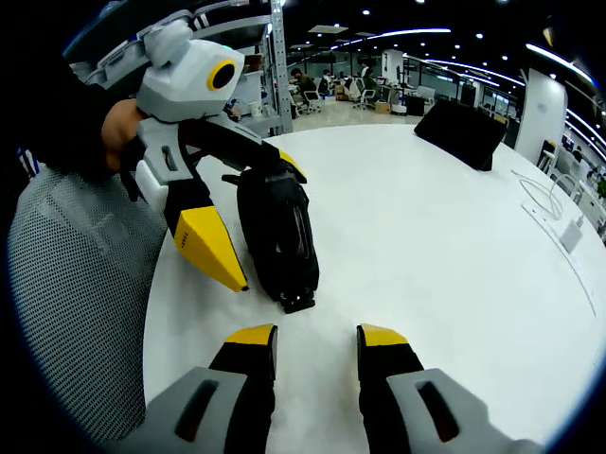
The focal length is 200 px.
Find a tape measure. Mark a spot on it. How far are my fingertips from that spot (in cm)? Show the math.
Where the fingertips would meet: at (316, 324), depth ≈ 12.5 cm
Tape measure: at (279, 232), depth ≈ 12.1 cm
Ahead = object depth - fingertip depth = 12.1 - 12.5 = -0.4 cm
Right of the fingertips ≈ -2.3 cm
Down from the fingertips ≈ -6.2 cm
Distance = √(ahead² + right² + down²) = √((-0.4)² + (-2.3)² + (-6.2)²) = 6.6 cm
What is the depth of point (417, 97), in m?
3.567
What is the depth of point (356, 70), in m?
4.409
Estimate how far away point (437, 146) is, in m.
0.384
